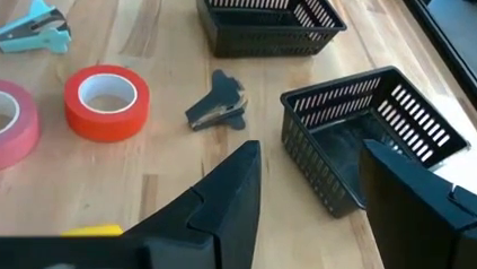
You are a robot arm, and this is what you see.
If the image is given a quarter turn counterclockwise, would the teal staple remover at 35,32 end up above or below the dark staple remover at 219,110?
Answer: Below.
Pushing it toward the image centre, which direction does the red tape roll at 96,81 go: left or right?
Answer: Right.
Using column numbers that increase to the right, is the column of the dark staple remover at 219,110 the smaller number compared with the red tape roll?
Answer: No.
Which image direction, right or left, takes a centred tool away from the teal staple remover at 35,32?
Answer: Right.
